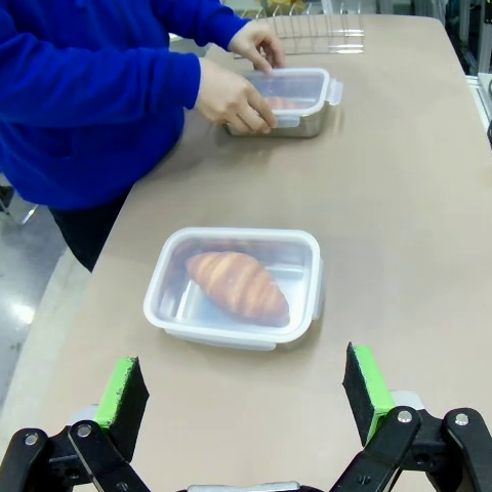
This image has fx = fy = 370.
Operator: the move from the container at (177, 306) to the croissant at (234, 281) in camera left/right, up/down, forward/back? In centimetres, please.
Robot: 7.0 right, 3.5 up and 3.5 back
Operator: Is the container at (177, 306) narrower than a width of 6 cm?
Robot: nope
